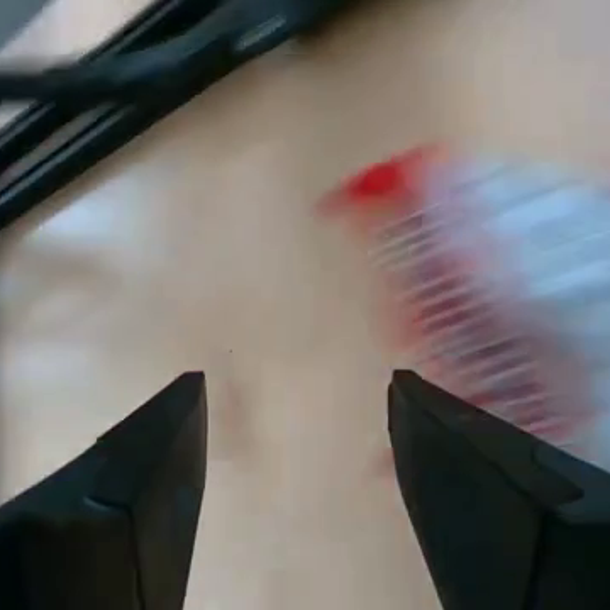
- Is the red packet at pixel <507, 288> on the left or right of the gripper as seen in the photo?
- Right.
- Still short of the red packet at pixel <507, 288> after the jaws advance 200 millimetres straight ahead? Yes or no?
- No.
